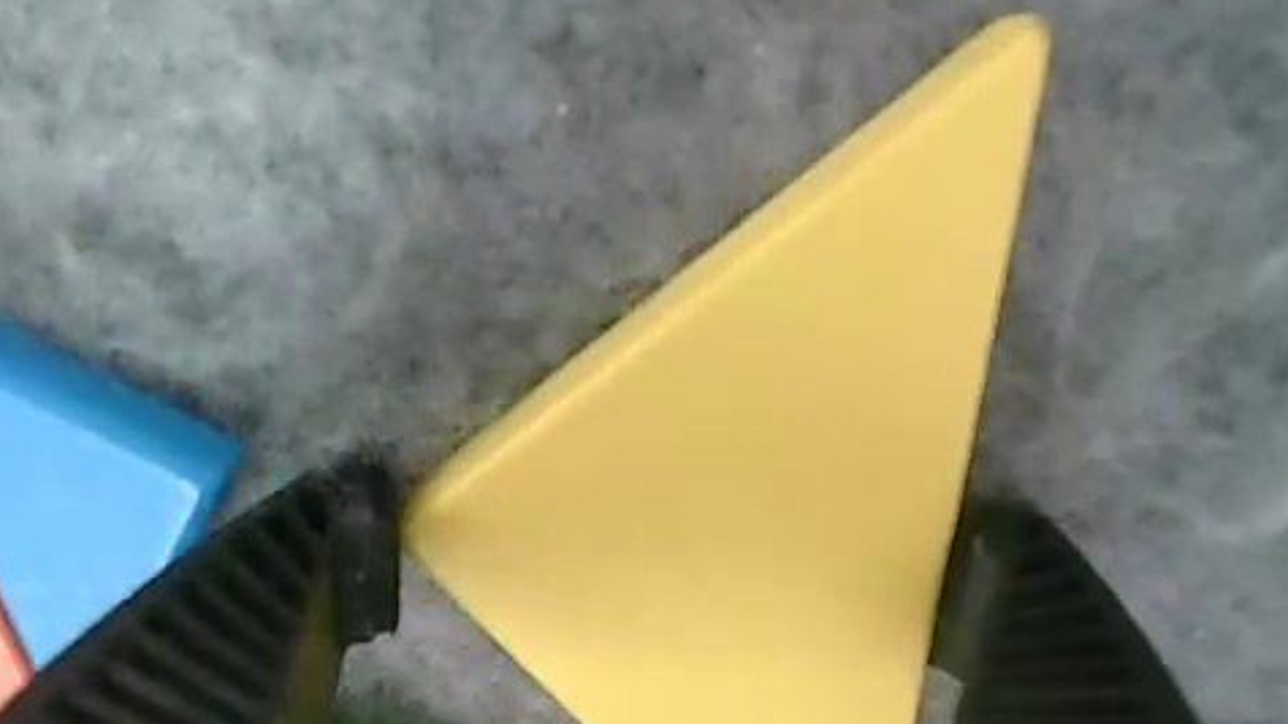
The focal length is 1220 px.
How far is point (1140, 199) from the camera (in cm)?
10.5
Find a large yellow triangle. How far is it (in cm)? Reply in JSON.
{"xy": [700, 532], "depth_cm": 10.9}
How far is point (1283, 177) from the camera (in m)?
0.104
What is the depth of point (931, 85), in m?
0.100
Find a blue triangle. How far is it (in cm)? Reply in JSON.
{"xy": [79, 478], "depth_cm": 10.9}
